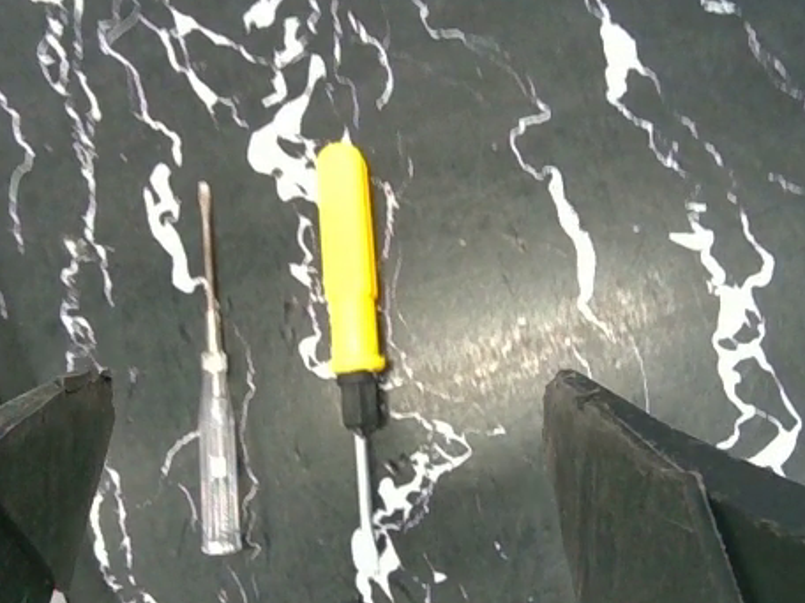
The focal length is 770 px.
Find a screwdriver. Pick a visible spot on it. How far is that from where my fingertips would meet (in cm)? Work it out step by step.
Where the fingertips would meet: at (321, 385), depth: about 14.9 cm
Screwdriver: at (346, 235), depth: about 26.5 cm
Forward = object depth - fingertip depth = 26.5 - 14.9 = 11.6 cm
Right of the fingertips: about 0.3 cm
Down from the fingertips: about -3.8 cm
Straight-line distance = sqrt(forward^2 + right^2 + down^2) = sqrt(11.6^2 + 0.3^2 + (-3.8)^2) = 12.2 cm
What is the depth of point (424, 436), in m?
0.263
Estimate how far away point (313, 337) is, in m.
0.278
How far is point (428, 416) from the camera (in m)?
0.264
